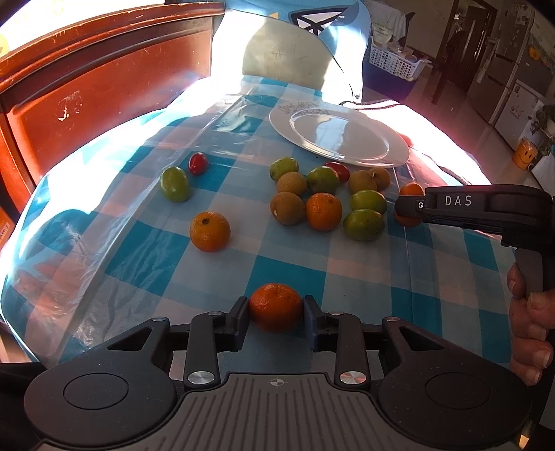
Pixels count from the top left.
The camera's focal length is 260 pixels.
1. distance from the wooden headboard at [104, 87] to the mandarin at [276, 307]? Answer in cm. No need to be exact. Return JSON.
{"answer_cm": 32}
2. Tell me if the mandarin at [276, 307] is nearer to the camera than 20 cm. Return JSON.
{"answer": true}
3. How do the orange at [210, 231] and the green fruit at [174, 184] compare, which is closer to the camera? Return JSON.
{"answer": "orange"}
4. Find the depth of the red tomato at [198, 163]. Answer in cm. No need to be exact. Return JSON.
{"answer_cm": 24}
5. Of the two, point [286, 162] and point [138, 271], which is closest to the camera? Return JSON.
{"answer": "point [138, 271]"}
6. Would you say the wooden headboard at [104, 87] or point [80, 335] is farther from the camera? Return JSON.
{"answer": "wooden headboard at [104, 87]"}
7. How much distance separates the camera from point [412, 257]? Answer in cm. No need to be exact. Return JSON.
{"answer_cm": 22}
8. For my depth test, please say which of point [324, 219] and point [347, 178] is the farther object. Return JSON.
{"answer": "point [347, 178]"}
